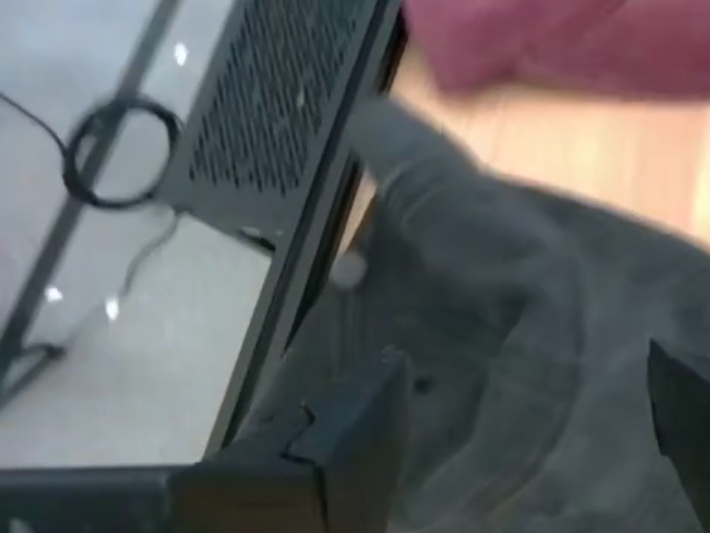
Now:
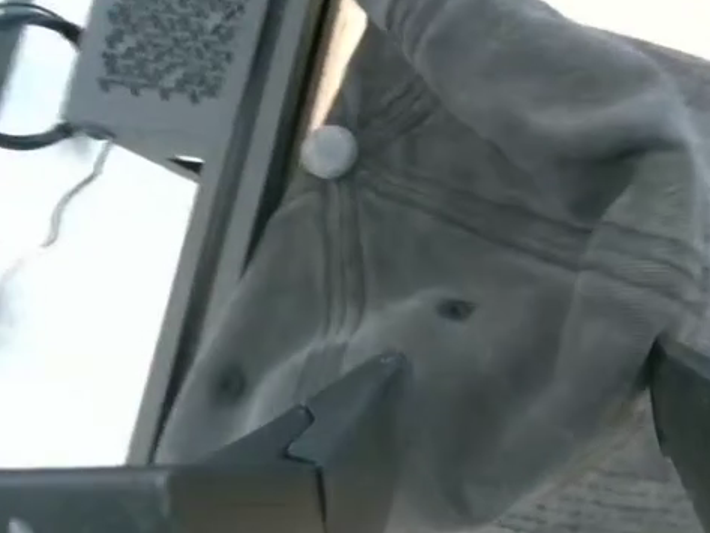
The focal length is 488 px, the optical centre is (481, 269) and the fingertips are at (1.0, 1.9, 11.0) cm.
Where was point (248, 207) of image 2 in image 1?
[296, 295]
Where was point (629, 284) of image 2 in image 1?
[521, 383]
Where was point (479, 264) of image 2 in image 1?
[443, 354]
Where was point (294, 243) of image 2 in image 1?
[320, 334]
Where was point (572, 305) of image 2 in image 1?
[486, 391]
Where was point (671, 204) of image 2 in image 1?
[546, 332]
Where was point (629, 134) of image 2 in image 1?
[521, 286]
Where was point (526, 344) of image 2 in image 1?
[463, 410]
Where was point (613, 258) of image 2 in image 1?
[512, 364]
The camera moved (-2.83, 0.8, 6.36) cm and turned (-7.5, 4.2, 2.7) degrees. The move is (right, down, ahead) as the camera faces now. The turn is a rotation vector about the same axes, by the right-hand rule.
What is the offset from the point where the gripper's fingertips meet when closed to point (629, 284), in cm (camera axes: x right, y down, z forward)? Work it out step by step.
Same point in image 1: (521, 383)
Lens distortion: small
With the camera's turn undone = (521, 383) rotated by (7.5, -4.2, -2.7) degrees = (488, 316)
Parallax in x = 488 - 629 = -141 px
Pixels from centre = 488 - 481 = 7 px
Depth = (focal length * move right - pixels from centre * move ahead) / parallax = (488 * (-2.83) - 7 * 6.36) / (-141) = (-1381.04 - 44.52) / (-141) = -1425.56 / (-141) = 10.1 cm
Right of the camera = (x - centre x) * depth / focal length = (629 - 481) * 10.1 / 488 = 3.1 cm
Down from the camera = (y - centre y) * depth / focal length = (284 - 269) * 10.1 / 488 = 0.3 cm
From the fingertips = (right, down, depth) - fingertips = (3.1, 0.3, 10.1) - (1.0, 1.9, 11.0) = (2.1, -1.6, -0.9) cm
Would the fingertips close on that exact spot? maybe
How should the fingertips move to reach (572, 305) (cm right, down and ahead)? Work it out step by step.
Same point in image 1: (486, 391)
Lens distortion: small
With the camera's turn undone = (486, 391) rotated by (7.5, -4.2, -2.7) degrees = (455, 326)
Parallax in x = 455 - 572 = -117 px
Pixels from centre = 455 - 481 = -26 px
Depth = (focal length * move right - pixels from centre * move ahead) / parallax = (488 * (-2.83) - (-26) * 6.36) / (-117) = (-1381.04 - (-165.36)) / (-117) = -1215.68 / (-117) = 10.4 cm
Right of the camera = (x - centre x) * depth / focal length = (572 - 481) * 10.4 / 488 = 1.9 cm
Down from the camera = (y - centre y) * depth / focal length = (305 - 269) * 10.4 / 488 = 0.8 cm
From the fingertips = (right, down, depth) - fingertips = (1.9, 0.8, 10.4) - (1.0, 1.9, 11.0) = (0.9, -1.1, -0.6) cm
Would the fingertips close on that exact spot? maybe
